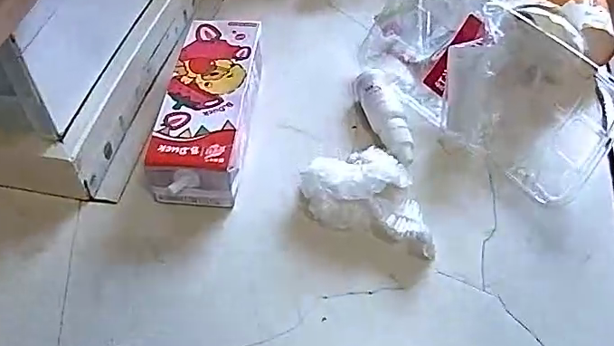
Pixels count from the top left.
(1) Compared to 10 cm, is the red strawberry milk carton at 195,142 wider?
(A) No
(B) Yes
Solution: A
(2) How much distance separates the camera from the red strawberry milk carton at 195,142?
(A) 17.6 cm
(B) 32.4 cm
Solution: B
